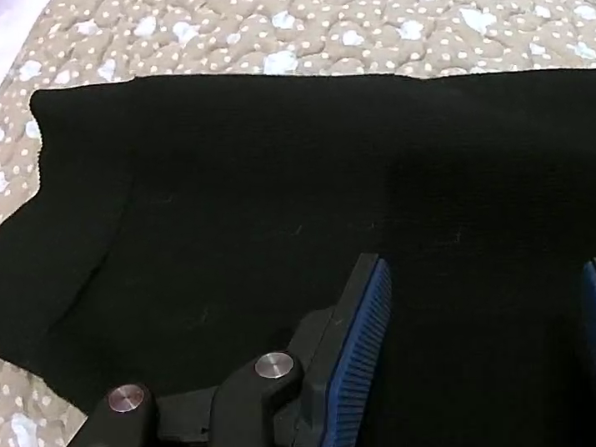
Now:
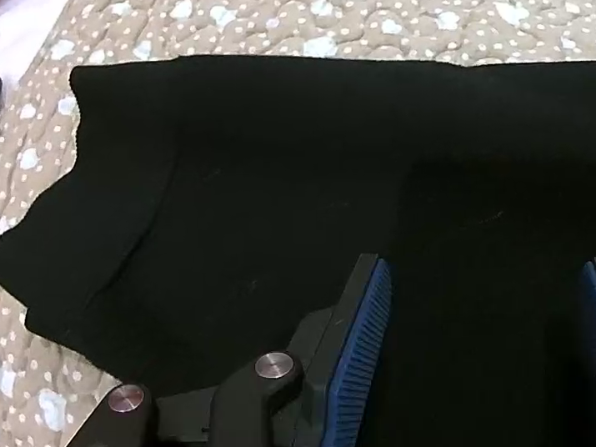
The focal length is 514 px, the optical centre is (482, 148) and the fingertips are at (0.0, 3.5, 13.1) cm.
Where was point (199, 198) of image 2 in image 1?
[154, 224]
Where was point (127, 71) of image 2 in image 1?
[85, 93]
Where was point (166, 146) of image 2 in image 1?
[122, 171]
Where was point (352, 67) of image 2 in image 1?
[310, 83]
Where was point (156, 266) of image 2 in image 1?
[112, 295]
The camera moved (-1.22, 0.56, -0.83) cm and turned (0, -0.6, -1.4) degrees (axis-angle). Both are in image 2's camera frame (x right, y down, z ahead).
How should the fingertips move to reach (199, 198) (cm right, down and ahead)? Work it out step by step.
Same point in image 1: (154, 224)
Lens distortion: too large to triangulate
Depth ≈ 15.1 cm
Right of the camera ≈ -9.3 cm
Down from the camera ≈ 1.6 cm
Offset = (right, down, depth) - fingertips = (-9.3, 1.6, 15.1) - (0.0, 3.5, 13.1) = (-9.3, -1.9, 2.0) cm
Between the fingers? no
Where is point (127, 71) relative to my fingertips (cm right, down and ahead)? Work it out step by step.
Same point in image 1: (85, 93)
Lens distortion: too large to triangulate
Depth ≈ 16.3 cm
Right of the camera ≈ -13.8 cm
Down from the camera ≈ -3.0 cm
Offset = (right, down, depth) - fingertips = (-13.8, -3.0, 16.3) - (0.0, 3.5, 13.1) = (-13.8, -6.5, 3.2) cm
Between the fingers? no
